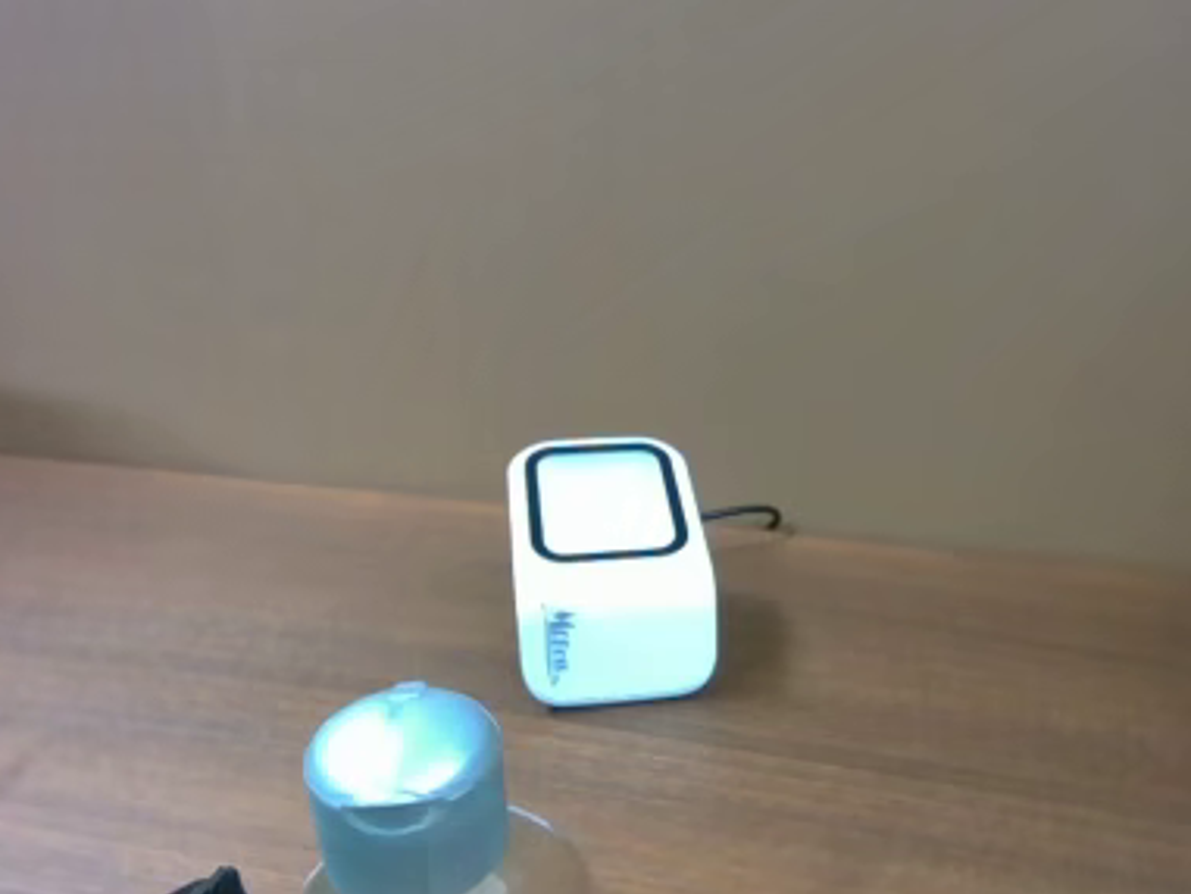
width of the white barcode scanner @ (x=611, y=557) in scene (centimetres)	9
